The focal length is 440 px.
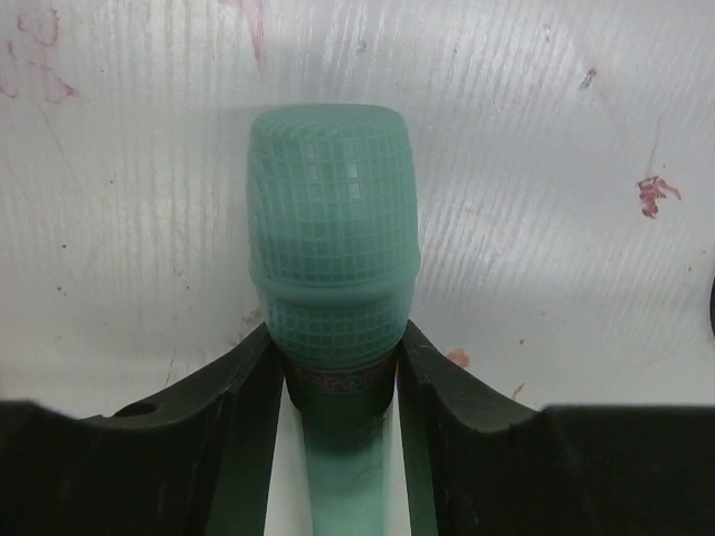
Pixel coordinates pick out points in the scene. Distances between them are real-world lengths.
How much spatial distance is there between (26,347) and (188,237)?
0.230ft

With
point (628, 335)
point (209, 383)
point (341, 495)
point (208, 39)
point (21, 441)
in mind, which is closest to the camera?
point (21, 441)

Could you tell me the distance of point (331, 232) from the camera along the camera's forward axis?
97 mm

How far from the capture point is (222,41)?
4.65 inches

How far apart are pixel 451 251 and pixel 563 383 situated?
82mm

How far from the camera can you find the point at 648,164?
147 millimetres

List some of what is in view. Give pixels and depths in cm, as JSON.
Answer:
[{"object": "table", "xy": [559, 168], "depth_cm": 14.4}, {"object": "mint green microphone", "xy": [333, 223], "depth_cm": 9.6}]

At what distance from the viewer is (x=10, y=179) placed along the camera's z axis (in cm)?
12.6

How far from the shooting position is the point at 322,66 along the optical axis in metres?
0.12

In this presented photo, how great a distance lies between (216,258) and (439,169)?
0.255ft

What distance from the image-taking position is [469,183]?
0.468ft

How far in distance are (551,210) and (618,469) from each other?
133 millimetres

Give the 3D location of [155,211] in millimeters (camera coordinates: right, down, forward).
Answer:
(-63, -19, 134)

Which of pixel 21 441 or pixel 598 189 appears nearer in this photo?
pixel 21 441

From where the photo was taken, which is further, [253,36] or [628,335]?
[628,335]

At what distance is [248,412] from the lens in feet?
0.29

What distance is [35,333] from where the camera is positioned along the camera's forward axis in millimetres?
146

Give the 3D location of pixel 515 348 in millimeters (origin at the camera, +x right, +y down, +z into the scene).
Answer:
(61, 30, 172)
